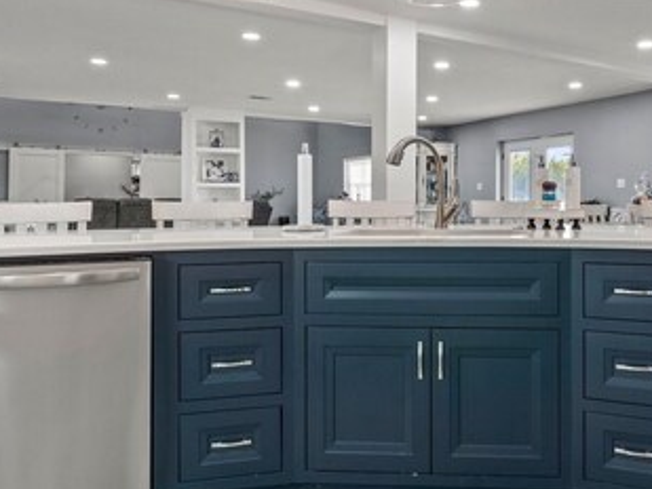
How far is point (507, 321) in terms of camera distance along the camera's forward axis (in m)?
1.94

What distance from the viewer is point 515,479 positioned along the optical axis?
197cm

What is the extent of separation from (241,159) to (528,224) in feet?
26.8

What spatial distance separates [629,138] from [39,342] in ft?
25.5

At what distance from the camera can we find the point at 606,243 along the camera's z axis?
69.7 inches

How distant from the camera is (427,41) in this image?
528 centimetres

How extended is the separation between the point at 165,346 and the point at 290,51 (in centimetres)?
459

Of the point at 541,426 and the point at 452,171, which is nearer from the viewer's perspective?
the point at 541,426

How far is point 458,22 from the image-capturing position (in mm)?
4866

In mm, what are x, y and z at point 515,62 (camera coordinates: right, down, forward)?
(1968, -1894, 6139)

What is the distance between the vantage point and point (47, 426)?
198 cm

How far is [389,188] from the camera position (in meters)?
4.62

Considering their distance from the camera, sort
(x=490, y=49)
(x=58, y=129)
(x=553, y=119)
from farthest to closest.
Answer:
(x=58, y=129) → (x=553, y=119) → (x=490, y=49)

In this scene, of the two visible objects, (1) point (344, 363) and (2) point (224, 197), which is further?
(2) point (224, 197)

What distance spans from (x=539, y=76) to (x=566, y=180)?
4748 mm

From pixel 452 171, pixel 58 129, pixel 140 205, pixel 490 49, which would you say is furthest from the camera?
pixel 58 129

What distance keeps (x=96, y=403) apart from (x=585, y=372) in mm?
1456

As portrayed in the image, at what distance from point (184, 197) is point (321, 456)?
28.0ft

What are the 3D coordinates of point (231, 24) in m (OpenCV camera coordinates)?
(-0.72, -1.79, 5.24)

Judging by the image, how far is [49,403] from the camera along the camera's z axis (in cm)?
198

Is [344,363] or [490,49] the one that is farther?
[490,49]

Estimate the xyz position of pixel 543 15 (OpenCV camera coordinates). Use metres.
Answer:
(1.69, -1.79, 4.56)

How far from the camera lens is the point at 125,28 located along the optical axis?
5480mm
